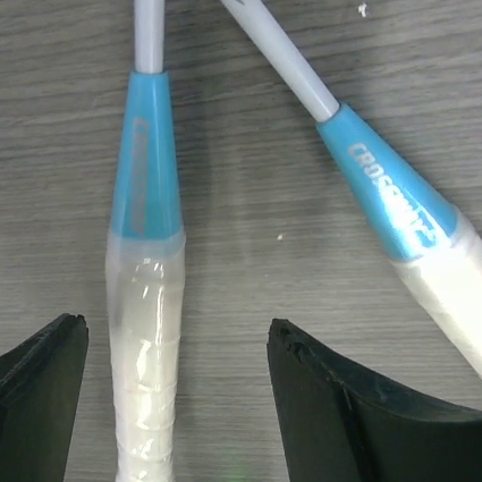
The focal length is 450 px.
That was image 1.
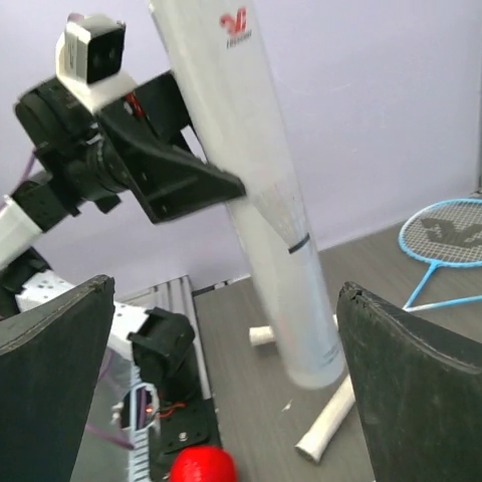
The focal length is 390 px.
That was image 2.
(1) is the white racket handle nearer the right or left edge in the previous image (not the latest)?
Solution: Right
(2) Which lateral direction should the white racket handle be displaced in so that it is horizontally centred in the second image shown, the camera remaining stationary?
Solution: Left
